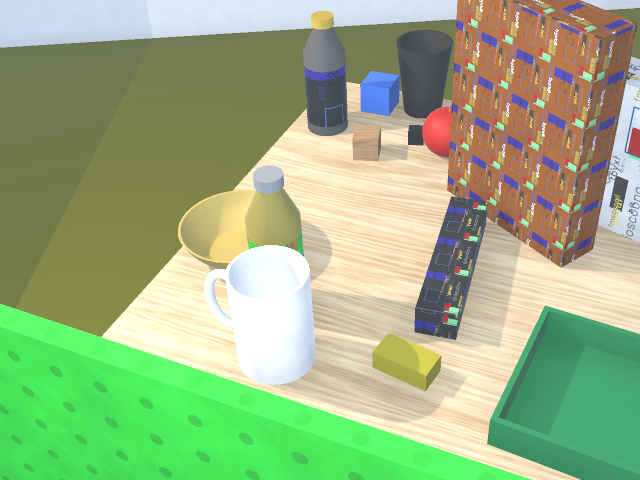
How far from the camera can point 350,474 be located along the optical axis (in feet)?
1.820

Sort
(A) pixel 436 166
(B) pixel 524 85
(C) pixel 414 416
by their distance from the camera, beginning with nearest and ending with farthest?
(C) pixel 414 416 → (B) pixel 524 85 → (A) pixel 436 166

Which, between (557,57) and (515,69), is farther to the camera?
(515,69)

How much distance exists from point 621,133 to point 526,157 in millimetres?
107

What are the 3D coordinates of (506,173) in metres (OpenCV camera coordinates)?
(0.215, -0.077, 0.969)

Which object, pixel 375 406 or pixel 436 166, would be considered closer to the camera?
pixel 375 406

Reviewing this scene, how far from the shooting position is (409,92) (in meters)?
1.201

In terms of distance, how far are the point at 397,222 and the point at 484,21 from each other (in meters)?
0.265

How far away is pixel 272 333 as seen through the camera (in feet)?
2.612

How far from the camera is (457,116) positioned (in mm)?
1003

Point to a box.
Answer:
(451,269)

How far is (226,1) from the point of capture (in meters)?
3.357

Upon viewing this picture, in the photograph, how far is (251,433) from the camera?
1.892 ft

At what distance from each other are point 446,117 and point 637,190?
26.8cm

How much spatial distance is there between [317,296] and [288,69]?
7.692ft

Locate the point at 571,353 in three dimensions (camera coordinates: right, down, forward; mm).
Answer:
(254, 115, 850)

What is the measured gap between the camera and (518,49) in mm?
873

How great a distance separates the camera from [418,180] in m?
1.103
